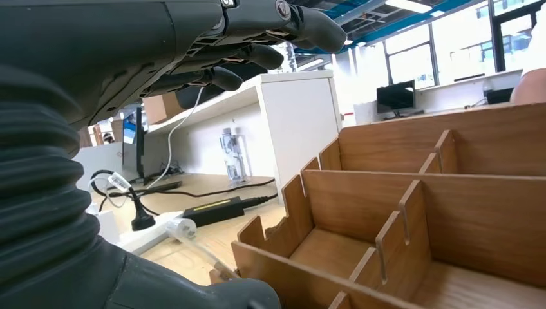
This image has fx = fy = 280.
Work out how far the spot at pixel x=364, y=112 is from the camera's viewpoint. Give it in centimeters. about 300 cm
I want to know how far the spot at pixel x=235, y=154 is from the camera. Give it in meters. about 0.94 m
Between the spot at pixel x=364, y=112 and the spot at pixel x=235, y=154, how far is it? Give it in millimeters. about 2389 mm
